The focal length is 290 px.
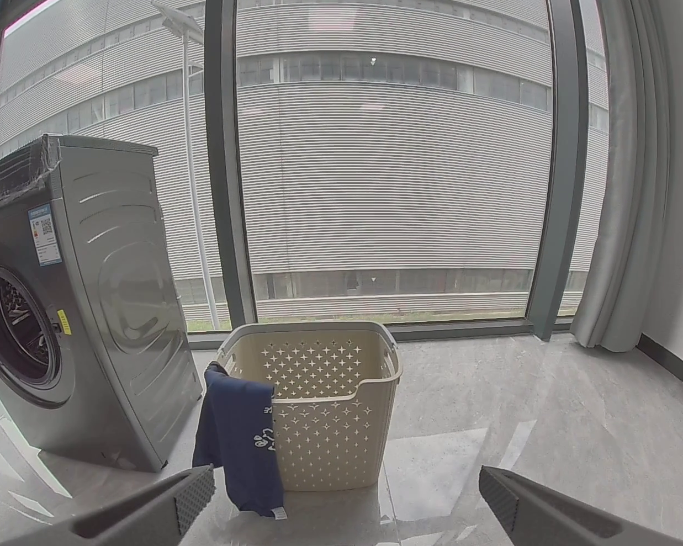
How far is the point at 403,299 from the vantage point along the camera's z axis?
1.34m

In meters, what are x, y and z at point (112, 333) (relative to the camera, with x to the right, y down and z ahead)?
(-0.498, 0.112, 0.511)

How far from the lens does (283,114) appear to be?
107.2cm

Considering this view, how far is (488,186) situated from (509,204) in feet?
0.46

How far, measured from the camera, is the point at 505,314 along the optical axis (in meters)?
1.41

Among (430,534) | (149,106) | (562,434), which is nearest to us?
(430,534)

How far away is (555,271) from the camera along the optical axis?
3.914 feet

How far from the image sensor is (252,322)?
1.23 metres

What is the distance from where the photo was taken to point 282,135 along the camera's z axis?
1095mm

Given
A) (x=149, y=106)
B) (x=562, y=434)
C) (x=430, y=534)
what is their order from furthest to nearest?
(x=149, y=106), (x=562, y=434), (x=430, y=534)

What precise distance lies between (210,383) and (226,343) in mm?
160

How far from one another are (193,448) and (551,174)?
1.83 meters

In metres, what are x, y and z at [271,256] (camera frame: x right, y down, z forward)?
(-0.299, -0.073, 1.229)

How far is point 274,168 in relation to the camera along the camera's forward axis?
1.13 meters

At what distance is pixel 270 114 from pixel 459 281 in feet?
3.62

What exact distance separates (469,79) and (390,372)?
1.24 m

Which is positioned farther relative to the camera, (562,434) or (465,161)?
(465,161)

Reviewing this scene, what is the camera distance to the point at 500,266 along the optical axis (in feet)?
4.35

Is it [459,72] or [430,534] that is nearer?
[430,534]

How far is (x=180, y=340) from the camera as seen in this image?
81.3 centimetres

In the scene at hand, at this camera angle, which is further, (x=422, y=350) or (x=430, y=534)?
(x=422, y=350)

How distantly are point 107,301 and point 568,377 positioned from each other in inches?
62.14

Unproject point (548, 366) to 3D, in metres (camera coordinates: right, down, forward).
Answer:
(0.921, 0.378, 1.051)
